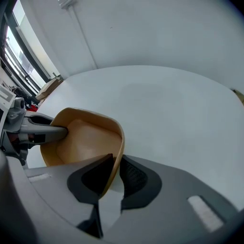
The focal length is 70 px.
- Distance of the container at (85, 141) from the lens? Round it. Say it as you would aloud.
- fourteen centimetres
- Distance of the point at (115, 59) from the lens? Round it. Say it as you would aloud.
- thirty-four centimetres
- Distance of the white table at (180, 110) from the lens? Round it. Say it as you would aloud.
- fifteen centimetres
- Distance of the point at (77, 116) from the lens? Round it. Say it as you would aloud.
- fifteen centimetres
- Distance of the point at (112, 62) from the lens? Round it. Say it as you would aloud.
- thirty-six centimetres
